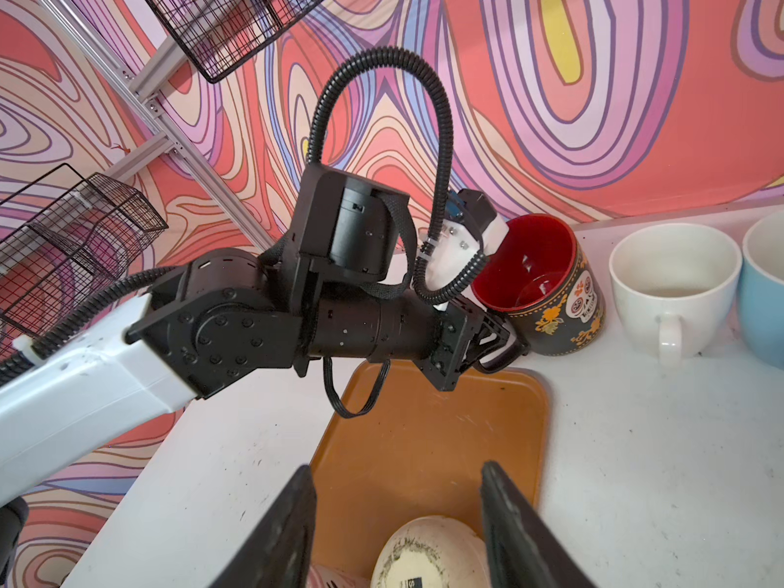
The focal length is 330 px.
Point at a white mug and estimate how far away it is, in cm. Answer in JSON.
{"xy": [673, 284], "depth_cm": 31.2}
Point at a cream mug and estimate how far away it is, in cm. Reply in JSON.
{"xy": [423, 554], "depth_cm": 22.6}
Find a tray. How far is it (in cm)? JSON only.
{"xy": [423, 432], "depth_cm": 38.3}
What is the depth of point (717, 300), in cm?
24.0
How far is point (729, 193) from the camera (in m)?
0.40
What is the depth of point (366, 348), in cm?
24.5
